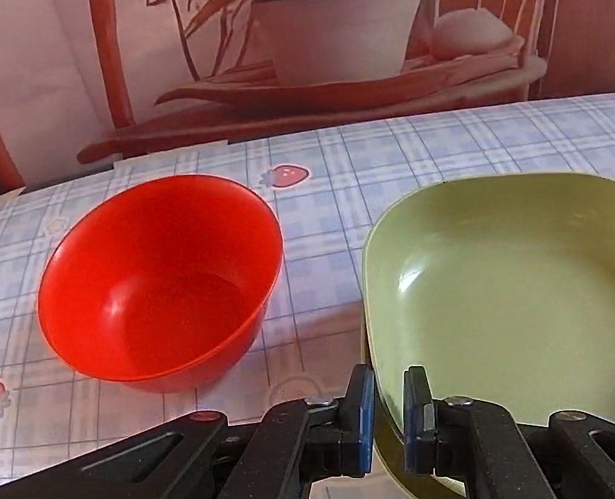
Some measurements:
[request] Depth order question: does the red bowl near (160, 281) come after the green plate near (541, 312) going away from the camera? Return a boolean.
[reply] true
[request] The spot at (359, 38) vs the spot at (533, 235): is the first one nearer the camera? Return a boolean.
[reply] false
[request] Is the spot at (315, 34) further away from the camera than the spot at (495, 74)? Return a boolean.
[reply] false
